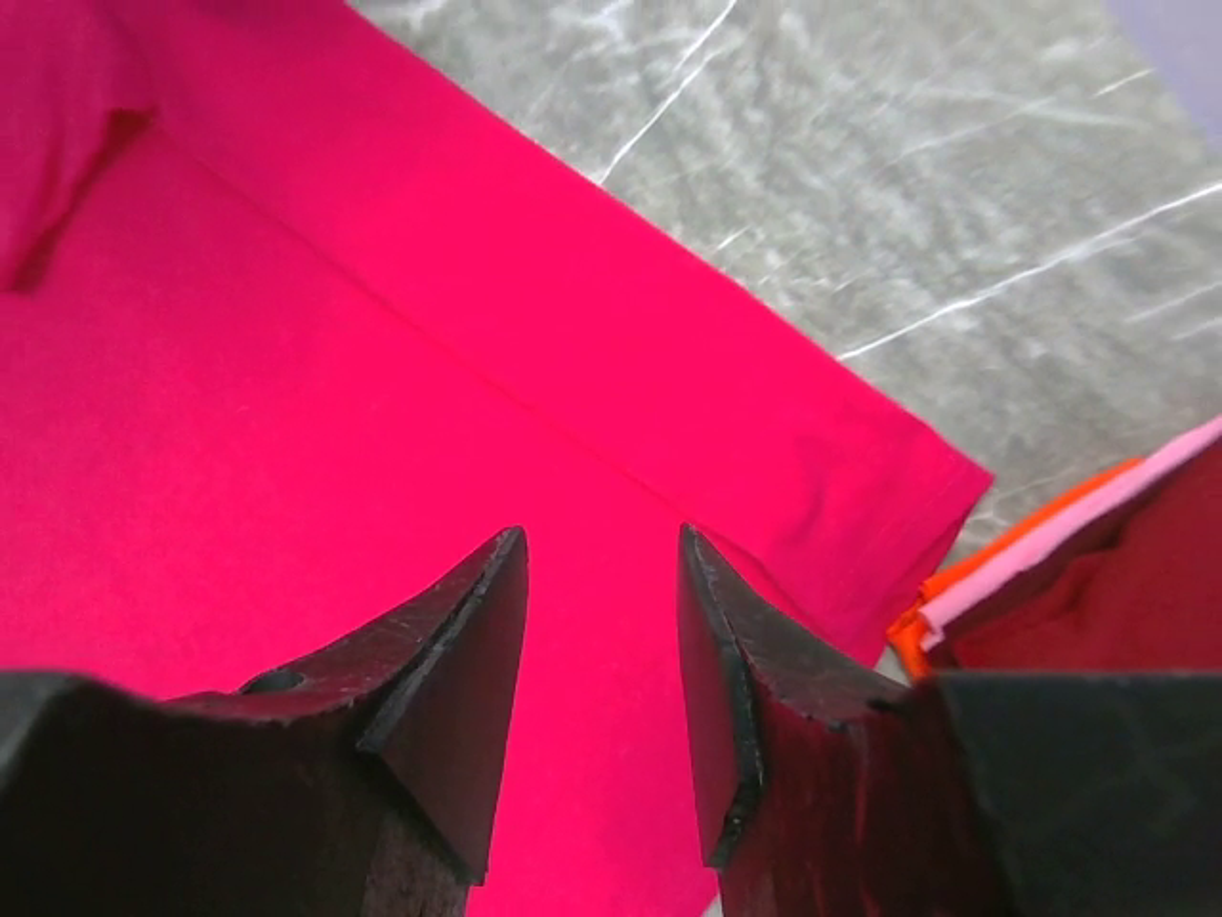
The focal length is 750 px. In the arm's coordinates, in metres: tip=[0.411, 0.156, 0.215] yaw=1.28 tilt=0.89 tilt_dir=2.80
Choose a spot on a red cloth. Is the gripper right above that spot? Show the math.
Red cloth: at (1135, 602)
Where the gripper would land: (593, 500)
Gap right in the image ≈ 0.200 m
Gap up in the image ≈ -0.035 m
Image right, in the arm's axes = (cos(yaw), sin(yaw)) = (cos(1.28), sin(1.28)) = (0.287, 0.958)
Image up, in the arm's axes = (-sin(yaw), cos(yaw)) = (-0.958, 0.287)
Move = gap right · image right + gap up · image up = 0.200 · (0.287, 0.958) + (-0.035) · (-0.958, 0.287) = (0.091, 0.182) m
Target = tip + move = (0.411, 0.156) + (0.091, 0.182) = (0.502, 0.338) m
Length of the move = √(0.091² + 0.182²) = 0.203 m
Lined up (within 0.02 m)? 0.203 ≥ 0.02, so no
